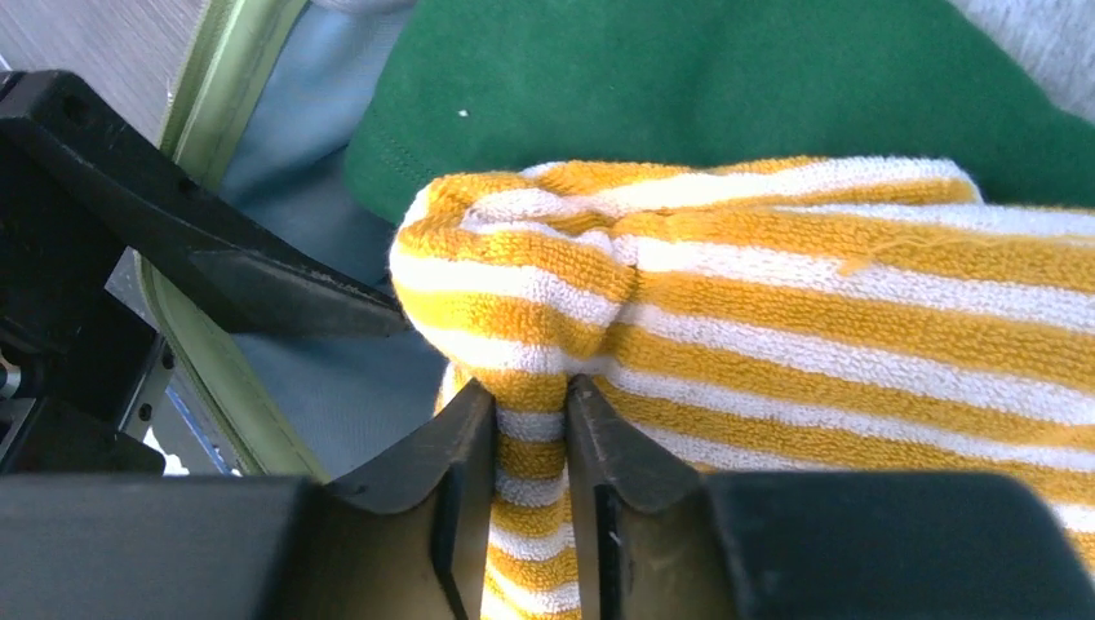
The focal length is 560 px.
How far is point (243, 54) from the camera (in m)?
0.166
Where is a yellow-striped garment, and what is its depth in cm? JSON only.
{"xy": [819, 315], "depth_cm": 12.2}
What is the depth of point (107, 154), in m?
0.153
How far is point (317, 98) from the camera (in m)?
0.191
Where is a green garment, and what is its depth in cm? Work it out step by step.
Location: (701, 83)
Endpoints: (367, 112), (1045, 96)
Size in the image = sqrt((1045 - 367)^2 + (112 - 96)^2) = 678 px
True size: about 17.7 cm
Depth = focal length * true size / size in the image = 560 * 17.7 / 678 = 14.6 cm
